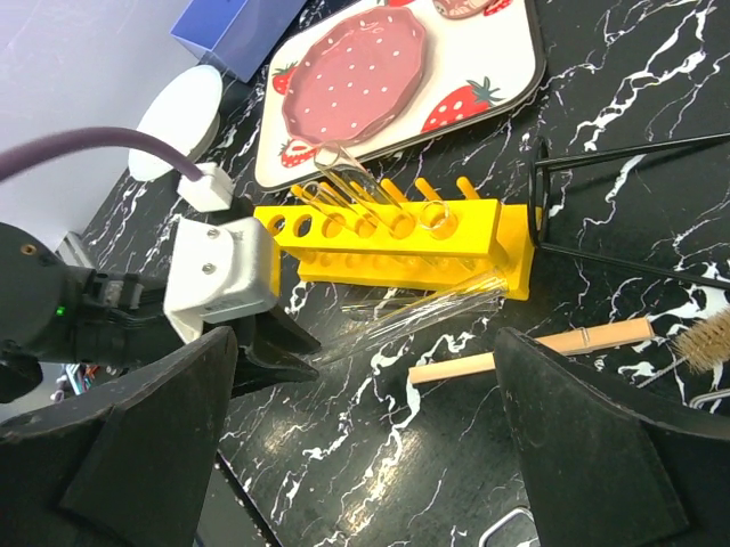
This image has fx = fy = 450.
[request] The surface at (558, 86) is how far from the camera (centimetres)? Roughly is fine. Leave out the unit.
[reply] 40
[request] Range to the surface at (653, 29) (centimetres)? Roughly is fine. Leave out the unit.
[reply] 37
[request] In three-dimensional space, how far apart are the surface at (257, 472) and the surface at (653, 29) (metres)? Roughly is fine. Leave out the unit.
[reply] 0.53
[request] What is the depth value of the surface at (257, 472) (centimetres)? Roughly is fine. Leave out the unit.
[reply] 42
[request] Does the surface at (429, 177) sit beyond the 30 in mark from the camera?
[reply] Nope
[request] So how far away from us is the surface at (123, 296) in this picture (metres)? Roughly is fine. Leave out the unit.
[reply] 0.25
